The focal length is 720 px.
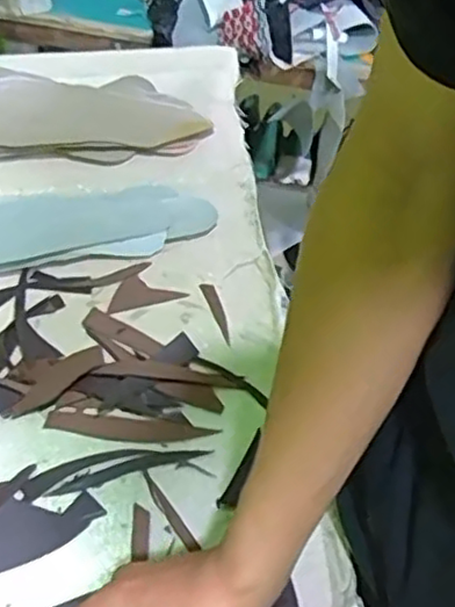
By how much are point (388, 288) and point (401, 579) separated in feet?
0.588

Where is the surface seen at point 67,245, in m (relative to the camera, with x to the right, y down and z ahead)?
(-0.157, -0.058, 0.716)

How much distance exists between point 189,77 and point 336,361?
22.61 inches

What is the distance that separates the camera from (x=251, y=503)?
16.24 inches

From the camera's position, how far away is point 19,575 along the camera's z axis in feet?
1.744

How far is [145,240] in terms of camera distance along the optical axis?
727 millimetres

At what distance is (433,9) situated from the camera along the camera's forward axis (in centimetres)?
27.4

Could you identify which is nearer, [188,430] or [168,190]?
[188,430]

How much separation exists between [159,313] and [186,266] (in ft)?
0.206

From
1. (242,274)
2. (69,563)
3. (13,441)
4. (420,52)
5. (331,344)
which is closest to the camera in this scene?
(420,52)

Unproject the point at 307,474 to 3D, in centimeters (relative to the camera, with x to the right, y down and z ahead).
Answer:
(4.4, 9.4, 40.6)

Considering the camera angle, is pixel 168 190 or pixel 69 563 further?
pixel 168 190

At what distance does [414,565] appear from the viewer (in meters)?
0.415

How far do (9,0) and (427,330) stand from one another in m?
1.000

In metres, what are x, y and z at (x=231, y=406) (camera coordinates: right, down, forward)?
(0.004, 0.088, 0.624)

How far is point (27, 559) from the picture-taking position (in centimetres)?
53.9

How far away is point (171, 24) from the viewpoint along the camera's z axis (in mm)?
1118

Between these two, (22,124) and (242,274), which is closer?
(242,274)

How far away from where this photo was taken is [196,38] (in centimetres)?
110.7

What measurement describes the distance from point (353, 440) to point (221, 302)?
30.5cm

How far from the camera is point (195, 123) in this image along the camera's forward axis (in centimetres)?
81.9

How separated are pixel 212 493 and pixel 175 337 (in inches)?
5.90

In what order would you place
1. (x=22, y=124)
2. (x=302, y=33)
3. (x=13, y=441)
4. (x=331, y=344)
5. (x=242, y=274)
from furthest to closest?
(x=302, y=33) → (x=22, y=124) → (x=242, y=274) → (x=13, y=441) → (x=331, y=344)
